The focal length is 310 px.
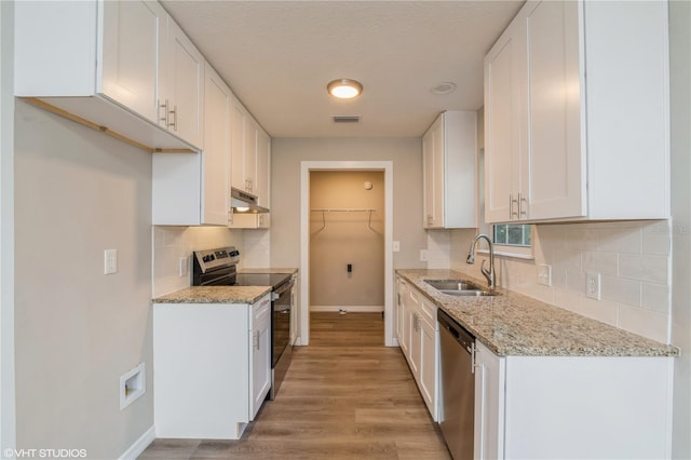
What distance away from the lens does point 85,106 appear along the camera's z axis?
1.24m

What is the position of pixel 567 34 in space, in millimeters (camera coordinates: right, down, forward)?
(850, -751, 1199)

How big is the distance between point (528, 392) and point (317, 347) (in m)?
2.74

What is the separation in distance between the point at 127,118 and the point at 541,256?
231 cm

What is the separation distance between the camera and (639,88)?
115cm

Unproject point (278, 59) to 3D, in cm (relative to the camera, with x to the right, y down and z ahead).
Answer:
(-43, -108, 199)

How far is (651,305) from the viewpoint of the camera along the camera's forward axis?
121 centimetres

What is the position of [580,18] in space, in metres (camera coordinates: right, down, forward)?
(0.86, -0.77, 1.14)

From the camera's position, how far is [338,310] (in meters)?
5.26

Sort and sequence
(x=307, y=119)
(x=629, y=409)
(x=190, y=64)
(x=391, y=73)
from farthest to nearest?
(x=307, y=119) → (x=391, y=73) → (x=190, y=64) → (x=629, y=409)

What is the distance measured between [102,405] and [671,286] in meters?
2.53

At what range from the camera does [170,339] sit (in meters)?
1.94

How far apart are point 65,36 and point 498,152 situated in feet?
6.50

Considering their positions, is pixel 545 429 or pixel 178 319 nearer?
pixel 545 429

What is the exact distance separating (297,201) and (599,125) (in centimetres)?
293

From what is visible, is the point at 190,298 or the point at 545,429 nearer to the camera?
the point at 545,429

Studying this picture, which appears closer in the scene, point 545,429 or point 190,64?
point 545,429

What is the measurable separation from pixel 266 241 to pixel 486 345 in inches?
113

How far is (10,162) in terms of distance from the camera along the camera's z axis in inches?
44.6

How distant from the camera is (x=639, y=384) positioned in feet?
3.70

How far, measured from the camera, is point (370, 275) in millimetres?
5309

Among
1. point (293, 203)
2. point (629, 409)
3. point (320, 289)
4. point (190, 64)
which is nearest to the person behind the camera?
point (629, 409)

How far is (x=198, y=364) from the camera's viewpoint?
1939 millimetres
